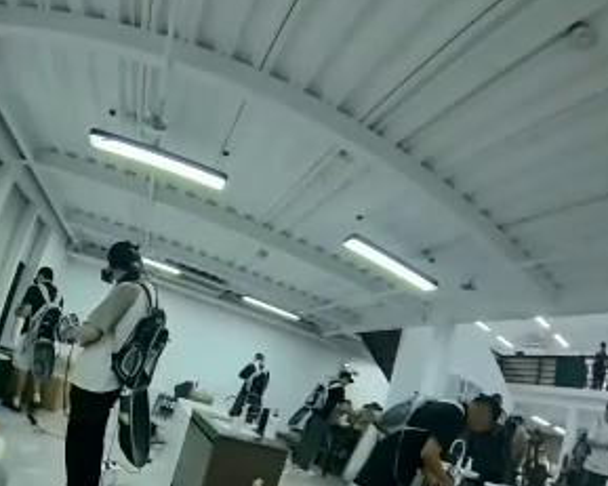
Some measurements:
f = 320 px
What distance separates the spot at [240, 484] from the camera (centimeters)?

Approx. 138.7 cm

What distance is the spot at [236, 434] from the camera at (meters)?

Approx. 1.522 m

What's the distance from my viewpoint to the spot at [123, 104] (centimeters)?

Approx. 241.0 cm

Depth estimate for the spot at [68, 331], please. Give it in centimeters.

Approx. 120.1 cm

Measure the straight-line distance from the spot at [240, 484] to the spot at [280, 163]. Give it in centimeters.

Approx. 250.7 cm

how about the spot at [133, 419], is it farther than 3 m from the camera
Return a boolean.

False

